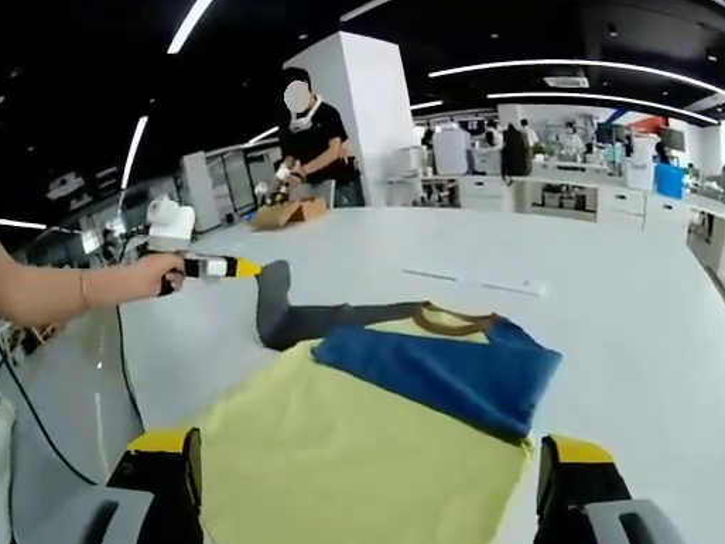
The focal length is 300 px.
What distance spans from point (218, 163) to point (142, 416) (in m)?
5.75

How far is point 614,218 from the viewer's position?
1554 mm

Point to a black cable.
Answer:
(33, 410)

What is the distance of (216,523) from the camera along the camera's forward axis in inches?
6.94

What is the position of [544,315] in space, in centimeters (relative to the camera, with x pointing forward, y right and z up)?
(39.8, 28.2, -6.3)

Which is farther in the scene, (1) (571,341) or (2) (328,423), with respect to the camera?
(1) (571,341)

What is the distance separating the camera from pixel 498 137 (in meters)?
3.67

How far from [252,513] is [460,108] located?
6914mm

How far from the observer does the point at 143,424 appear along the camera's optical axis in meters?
0.30

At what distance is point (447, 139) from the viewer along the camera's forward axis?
89.44 inches

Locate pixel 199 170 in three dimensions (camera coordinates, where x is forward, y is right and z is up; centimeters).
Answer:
(474.7, -300.4, 194.6)

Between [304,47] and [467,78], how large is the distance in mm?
3562

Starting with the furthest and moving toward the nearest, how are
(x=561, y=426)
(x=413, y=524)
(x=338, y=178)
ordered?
1. (x=338, y=178)
2. (x=561, y=426)
3. (x=413, y=524)

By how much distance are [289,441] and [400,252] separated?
57.3 cm

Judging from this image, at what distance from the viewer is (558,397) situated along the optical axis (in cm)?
25.3

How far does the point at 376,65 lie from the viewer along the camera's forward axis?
8.734ft

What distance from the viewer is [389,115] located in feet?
9.50

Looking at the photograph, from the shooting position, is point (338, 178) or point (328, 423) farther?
point (338, 178)
